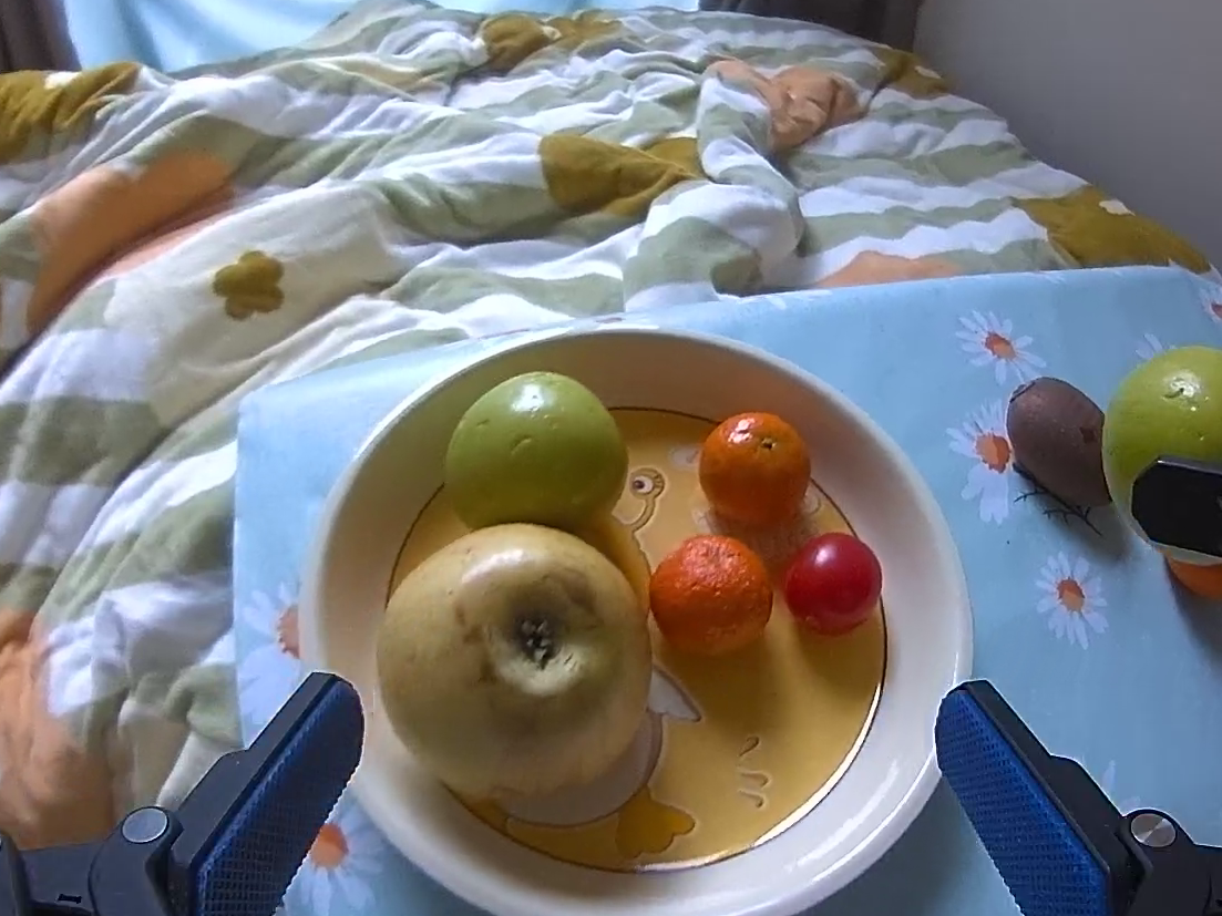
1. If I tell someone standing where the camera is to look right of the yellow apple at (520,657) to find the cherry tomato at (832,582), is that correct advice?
yes
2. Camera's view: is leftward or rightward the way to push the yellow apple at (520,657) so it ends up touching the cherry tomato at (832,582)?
rightward
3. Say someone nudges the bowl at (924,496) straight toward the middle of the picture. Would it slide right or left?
left
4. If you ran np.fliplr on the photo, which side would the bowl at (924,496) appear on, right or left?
left
